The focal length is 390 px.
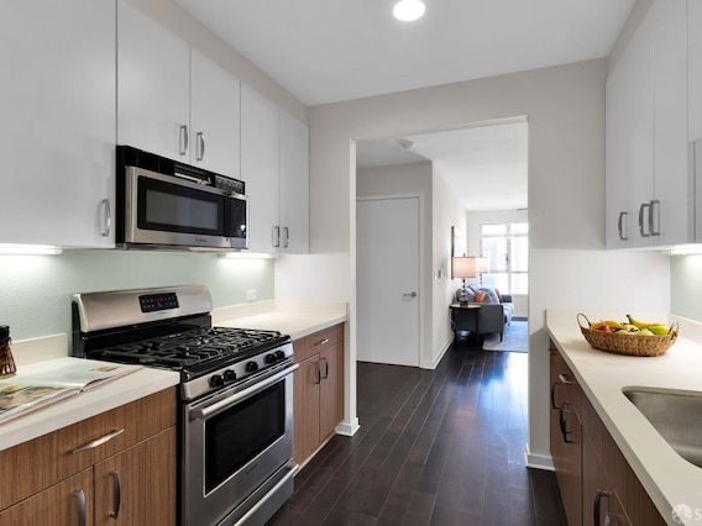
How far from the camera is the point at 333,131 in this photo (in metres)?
3.02

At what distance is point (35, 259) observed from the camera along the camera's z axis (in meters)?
1.60

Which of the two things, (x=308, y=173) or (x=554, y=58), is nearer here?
(x=554, y=58)

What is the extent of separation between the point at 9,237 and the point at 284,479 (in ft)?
5.41

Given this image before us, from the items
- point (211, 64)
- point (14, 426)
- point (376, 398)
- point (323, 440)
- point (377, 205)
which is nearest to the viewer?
point (14, 426)

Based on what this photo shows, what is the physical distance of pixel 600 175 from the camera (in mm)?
2321

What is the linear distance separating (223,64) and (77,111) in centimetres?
104

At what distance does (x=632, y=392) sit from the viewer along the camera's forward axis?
50.9 inches

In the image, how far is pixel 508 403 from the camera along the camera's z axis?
352cm

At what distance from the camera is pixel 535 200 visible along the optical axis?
2455 mm

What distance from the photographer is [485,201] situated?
7887mm

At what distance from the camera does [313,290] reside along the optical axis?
302 centimetres

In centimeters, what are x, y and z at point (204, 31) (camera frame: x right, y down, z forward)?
(-79, -126, 211)

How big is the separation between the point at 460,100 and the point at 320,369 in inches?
81.5

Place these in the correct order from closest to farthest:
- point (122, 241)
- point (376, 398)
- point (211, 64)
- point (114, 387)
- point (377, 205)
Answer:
1. point (114, 387)
2. point (122, 241)
3. point (211, 64)
4. point (376, 398)
5. point (377, 205)

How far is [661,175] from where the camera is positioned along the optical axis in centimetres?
148

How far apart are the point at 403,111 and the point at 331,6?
1014mm

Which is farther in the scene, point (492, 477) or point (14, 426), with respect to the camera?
point (492, 477)

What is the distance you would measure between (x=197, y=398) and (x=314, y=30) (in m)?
1.95

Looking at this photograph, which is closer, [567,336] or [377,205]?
[567,336]

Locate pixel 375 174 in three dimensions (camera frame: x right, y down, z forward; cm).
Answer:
(32, -115, 501)

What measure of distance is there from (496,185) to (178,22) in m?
5.35

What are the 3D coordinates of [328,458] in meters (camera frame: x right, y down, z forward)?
(-0.15, 1.30, 2.57)
